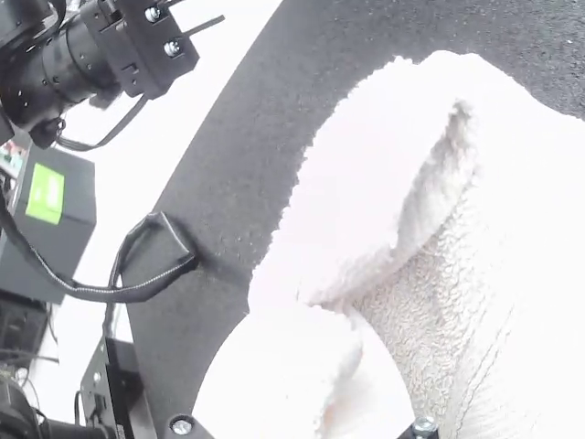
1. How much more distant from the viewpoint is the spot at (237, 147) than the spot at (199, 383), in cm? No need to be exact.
around 6 cm
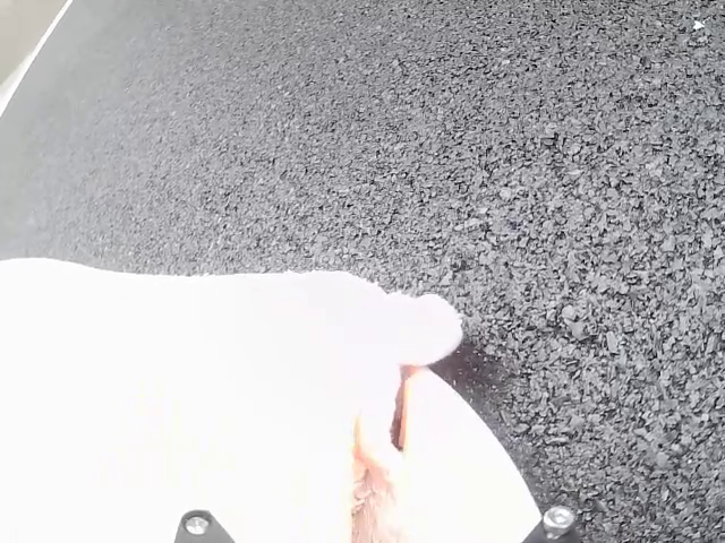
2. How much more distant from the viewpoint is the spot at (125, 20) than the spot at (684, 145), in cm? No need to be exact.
around 28 cm
